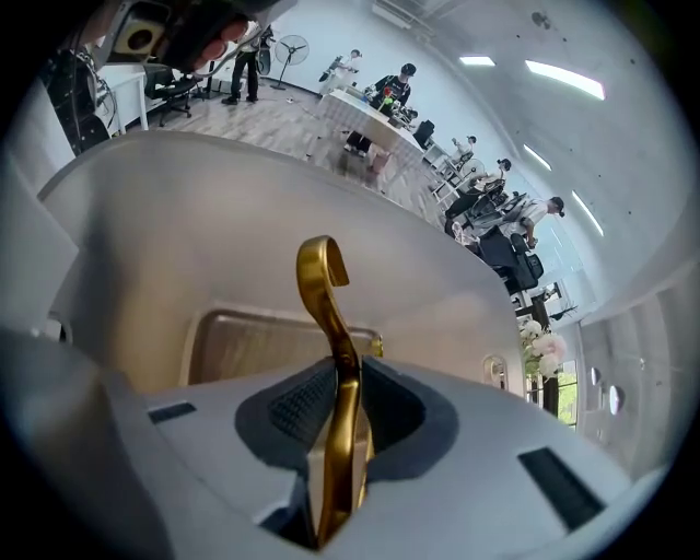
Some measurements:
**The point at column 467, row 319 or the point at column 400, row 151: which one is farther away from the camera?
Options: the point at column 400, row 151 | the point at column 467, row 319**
the point at column 400, row 151

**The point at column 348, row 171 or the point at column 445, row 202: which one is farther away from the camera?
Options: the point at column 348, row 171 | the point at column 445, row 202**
the point at column 445, row 202

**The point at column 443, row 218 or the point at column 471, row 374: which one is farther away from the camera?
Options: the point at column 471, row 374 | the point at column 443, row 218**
the point at column 443, row 218

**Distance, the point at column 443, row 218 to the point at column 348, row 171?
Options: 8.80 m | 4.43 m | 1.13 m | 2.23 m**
2.23 m

